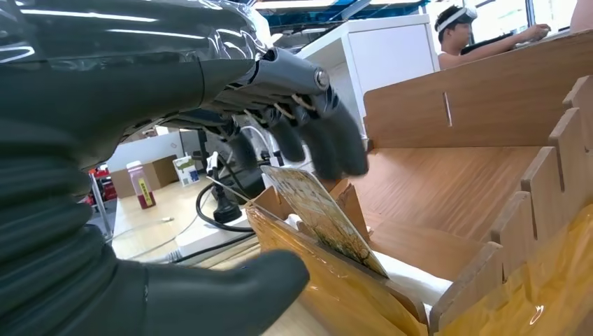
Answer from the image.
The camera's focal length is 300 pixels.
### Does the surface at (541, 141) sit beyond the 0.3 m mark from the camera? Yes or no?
no

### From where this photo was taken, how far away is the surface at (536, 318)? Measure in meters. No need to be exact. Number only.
0.11

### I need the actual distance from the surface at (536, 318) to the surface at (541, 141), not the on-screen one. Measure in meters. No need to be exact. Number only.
0.12

